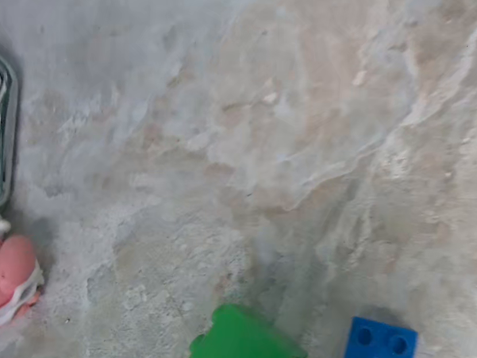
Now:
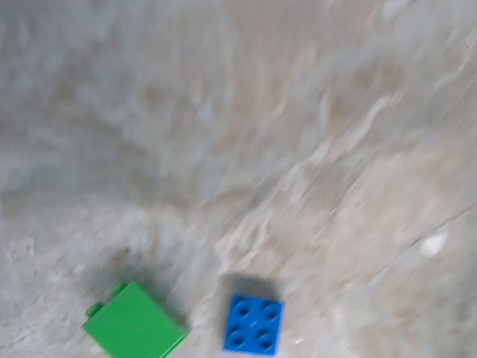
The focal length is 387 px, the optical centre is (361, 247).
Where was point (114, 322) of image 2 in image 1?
[216, 354]
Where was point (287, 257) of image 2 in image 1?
[402, 244]
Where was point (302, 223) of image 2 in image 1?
[411, 199]
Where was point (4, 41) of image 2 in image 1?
[101, 105]
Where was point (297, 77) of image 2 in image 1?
[372, 37]
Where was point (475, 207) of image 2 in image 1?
out of view
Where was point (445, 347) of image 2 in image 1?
out of view
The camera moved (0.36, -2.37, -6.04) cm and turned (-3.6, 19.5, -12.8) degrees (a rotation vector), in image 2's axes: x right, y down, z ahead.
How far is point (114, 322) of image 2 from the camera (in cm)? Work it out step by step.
Match in image 1: (216, 354)
Lens distortion: small, but non-square pixels can throw off triangulation
Depth: about 20.4 cm
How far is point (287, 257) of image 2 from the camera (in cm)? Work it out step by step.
Match in image 1: (402, 244)
Lens distortion: small
With the camera's turn undone = (402, 244) rotated by (3.6, -19.5, 12.8) degrees = (272, 214)
Shift in y = 214 - 257 = -43 px
Pixels from centre = 214 - 247 = -33 px
Depth = (focal length * move down - pixels from centre * move ahead) / shift = (387 * (-2.37) - (-33) * (-6.04)) / (-43) = (-917.19 - 199.32) / (-43) = -1116.51 / (-43) = 26.0 cm
